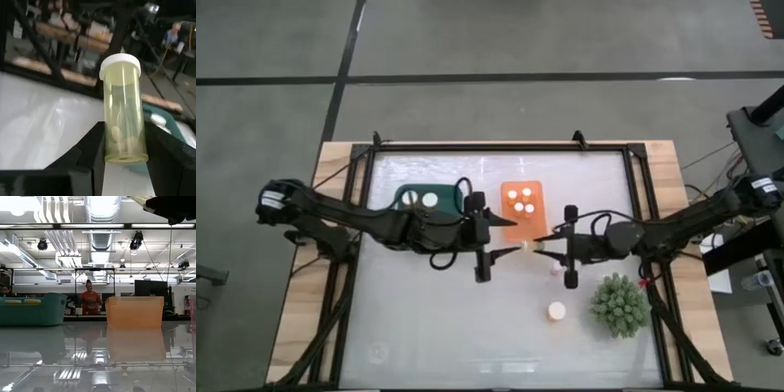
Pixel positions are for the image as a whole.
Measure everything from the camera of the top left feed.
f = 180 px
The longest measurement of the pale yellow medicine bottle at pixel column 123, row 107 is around 6.2 centimeters.
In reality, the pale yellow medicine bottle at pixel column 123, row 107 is 2.1 centimeters wide.
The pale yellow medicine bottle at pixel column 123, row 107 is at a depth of 9.5 centimeters.
